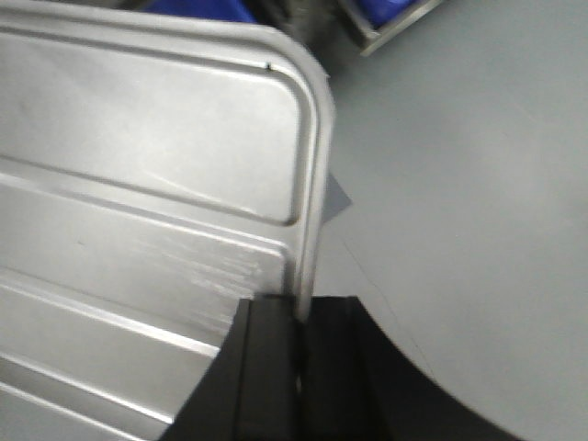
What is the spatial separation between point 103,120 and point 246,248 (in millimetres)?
53

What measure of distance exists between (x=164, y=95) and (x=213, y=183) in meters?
0.027

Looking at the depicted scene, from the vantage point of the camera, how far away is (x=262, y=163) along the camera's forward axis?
0.381 ft

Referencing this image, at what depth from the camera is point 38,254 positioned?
14.8 cm

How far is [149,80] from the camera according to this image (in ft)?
0.394

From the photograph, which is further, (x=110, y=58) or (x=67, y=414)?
(x=67, y=414)

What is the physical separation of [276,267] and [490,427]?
0.065 meters

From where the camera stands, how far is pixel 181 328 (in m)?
0.139

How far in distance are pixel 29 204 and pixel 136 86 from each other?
0.186 feet

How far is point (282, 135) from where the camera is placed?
0.116 metres

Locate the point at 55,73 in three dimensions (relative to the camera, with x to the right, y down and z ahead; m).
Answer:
(-0.067, -0.037, 0.127)

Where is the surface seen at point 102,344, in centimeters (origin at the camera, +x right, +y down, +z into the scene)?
(-6.4, 4.7, 15.1)

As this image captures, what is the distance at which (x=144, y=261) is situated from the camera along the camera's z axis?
0.131 m

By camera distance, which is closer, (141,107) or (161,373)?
(141,107)

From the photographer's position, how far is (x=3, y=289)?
0.497 feet

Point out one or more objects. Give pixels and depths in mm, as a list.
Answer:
- silver tray (147, 175): 120 mm

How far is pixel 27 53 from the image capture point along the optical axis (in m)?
0.129

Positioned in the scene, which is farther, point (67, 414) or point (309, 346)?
point (67, 414)
